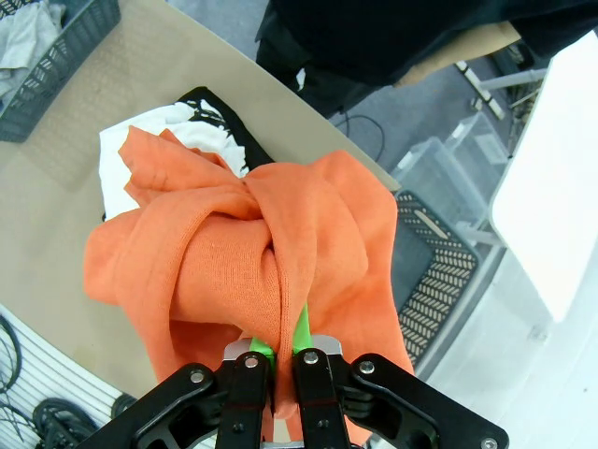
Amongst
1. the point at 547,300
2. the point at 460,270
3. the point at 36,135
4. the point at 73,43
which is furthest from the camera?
the point at 547,300

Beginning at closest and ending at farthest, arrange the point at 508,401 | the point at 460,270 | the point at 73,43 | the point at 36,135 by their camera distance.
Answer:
the point at 73,43 < the point at 36,135 < the point at 460,270 < the point at 508,401

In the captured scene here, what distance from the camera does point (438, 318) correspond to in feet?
1.793

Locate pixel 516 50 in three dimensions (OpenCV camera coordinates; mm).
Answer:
(1390, -1167, 1660)

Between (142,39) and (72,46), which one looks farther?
(142,39)

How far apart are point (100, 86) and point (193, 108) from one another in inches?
7.25

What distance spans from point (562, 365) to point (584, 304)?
30.7cm

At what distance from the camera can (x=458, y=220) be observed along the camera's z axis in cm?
166.7

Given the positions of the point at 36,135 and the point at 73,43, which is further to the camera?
the point at 36,135

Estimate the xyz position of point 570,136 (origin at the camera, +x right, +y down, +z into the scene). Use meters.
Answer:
(0.836, -0.298, 0.788)

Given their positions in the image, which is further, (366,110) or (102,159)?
(366,110)

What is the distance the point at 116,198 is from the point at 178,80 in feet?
0.715

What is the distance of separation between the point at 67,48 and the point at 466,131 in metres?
1.705

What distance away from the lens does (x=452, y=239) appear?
0.541m

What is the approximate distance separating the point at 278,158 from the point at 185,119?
0.558 feet

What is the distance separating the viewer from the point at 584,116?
81.3cm

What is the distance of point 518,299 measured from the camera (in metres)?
1.557

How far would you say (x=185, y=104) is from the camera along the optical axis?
0.435 m

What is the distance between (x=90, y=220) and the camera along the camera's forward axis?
46.8 centimetres

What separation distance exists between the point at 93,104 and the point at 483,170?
1869 mm

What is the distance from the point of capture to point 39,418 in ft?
1.821

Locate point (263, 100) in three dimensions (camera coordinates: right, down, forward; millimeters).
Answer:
(-61, -214, 527)

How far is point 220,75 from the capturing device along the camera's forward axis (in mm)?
502
